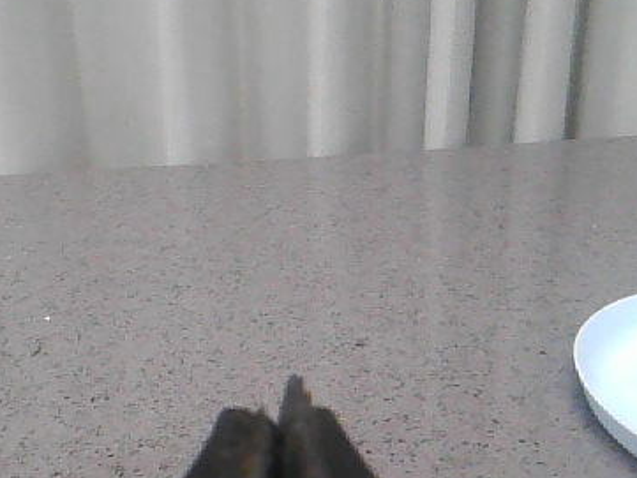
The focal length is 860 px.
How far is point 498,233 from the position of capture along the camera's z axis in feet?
2.039

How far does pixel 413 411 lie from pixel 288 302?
5.28 inches

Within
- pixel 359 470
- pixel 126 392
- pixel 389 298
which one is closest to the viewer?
pixel 359 470

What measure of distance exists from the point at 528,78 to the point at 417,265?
30.7cm

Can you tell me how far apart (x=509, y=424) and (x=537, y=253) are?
7.96 inches

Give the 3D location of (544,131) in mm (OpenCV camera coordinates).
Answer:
(209, -99, 821)

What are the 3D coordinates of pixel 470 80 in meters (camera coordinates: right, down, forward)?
(0.136, -0.142, 0.791)

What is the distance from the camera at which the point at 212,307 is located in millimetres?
524

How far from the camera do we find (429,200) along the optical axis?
68.6 centimetres

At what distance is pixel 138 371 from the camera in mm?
457

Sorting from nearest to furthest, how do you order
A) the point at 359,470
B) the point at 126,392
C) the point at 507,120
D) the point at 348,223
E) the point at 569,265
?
the point at 359,470 → the point at 126,392 → the point at 569,265 → the point at 348,223 → the point at 507,120

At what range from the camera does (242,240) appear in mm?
619

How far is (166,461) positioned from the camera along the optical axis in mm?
388

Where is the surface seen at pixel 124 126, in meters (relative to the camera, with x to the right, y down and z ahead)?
(-0.173, -0.100, 0.767)

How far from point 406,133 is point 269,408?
43.8cm

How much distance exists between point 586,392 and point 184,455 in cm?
18.8

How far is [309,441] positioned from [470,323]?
1.331 feet

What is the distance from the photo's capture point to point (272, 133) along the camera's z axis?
31.19 inches

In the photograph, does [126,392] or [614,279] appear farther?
[614,279]

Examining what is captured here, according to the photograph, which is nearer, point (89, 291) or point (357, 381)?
point (357, 381)

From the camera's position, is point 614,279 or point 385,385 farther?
point 614,279

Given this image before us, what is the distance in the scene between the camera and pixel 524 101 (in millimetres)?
812

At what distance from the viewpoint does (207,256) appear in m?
0.595
